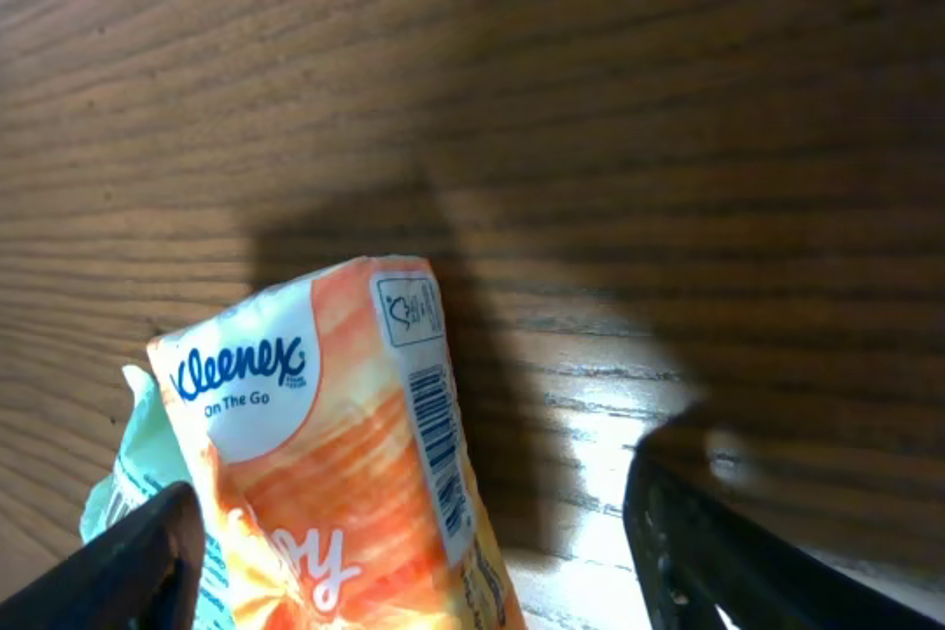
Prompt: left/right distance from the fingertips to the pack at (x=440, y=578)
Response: 0.006 metres right.

